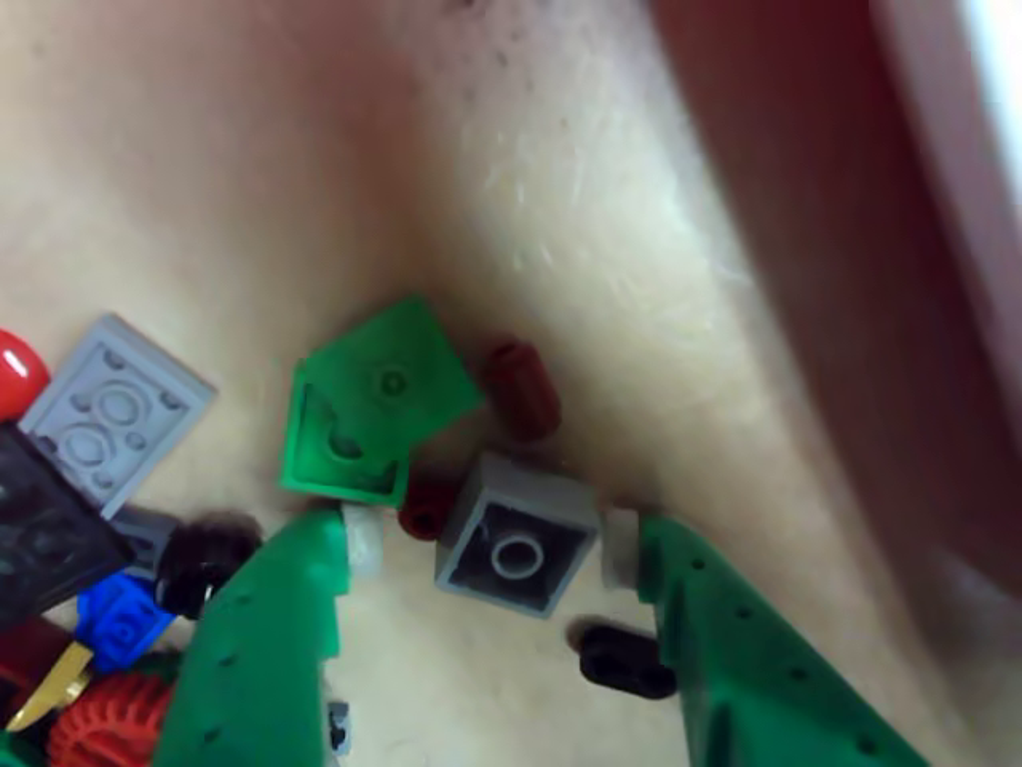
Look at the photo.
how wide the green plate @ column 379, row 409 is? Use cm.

2.6

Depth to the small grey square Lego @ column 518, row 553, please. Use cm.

11.3

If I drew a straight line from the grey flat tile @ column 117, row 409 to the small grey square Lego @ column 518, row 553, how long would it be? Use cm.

8.5

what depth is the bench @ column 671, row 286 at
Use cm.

10.6

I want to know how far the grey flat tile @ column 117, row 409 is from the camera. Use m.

0.111

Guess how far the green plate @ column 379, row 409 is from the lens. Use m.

0.109

